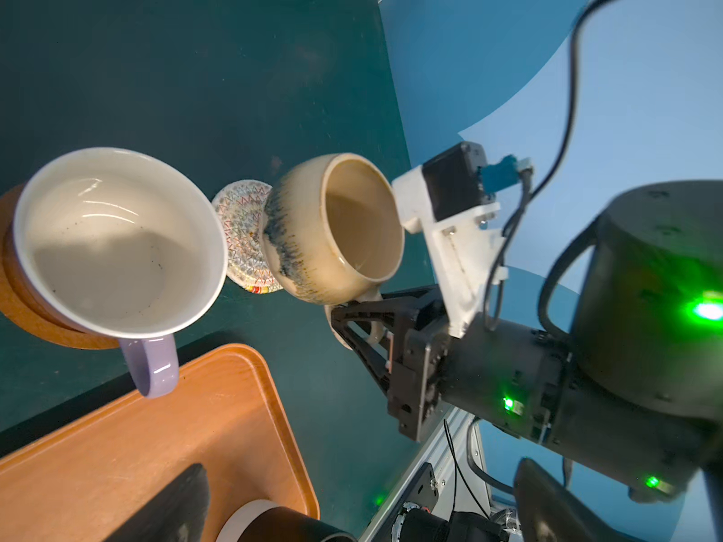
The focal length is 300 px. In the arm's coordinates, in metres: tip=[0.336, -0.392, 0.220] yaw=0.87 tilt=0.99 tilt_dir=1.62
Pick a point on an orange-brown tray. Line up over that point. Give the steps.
Orange-brown tray: at (70, 486)
Going straight down, the gripper lands at: (153, 398)
Gap right in the image ~ -0.042 m
Gap up in the image ~ -0.045 m
Image right, in the arm's axes = (cos(yaw), sin(yaw)) = (cos(0.87), sin(0.87)) = (0.645, 0.764)
Image up, in the arm's axes = (-sin(yaw), cos(yaw)) = (-0.764, 0.645)
Move = gap right * image right + gap up * image up = -0.042 * (0.645, 0.764) + (-0.045) * (-0.764, 0.645) = (0.007, -0.061) m
Target = tip + move = (0.336, -0.392) + (0.007, -0.061) = (0.343, -0.453) m
Length of the move = sqrt(0.007**2 + (-0.061)**2) = 0.061 m
Lined up before moving (within 0.02 m)? 0.061 >= 0.02, so no
